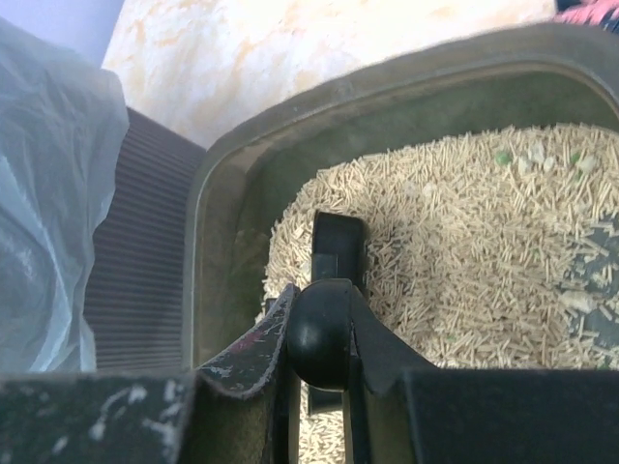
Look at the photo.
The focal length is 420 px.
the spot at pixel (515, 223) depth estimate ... 21.3 cm.
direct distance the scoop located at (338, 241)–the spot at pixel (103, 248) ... 13.6 cm.
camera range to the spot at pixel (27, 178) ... 20.2 cm.
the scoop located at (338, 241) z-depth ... 20.0 cm.
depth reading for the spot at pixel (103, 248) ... 24.2 cm.
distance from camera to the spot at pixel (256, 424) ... 4.8 cm.
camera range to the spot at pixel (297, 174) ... 27.9 cm.
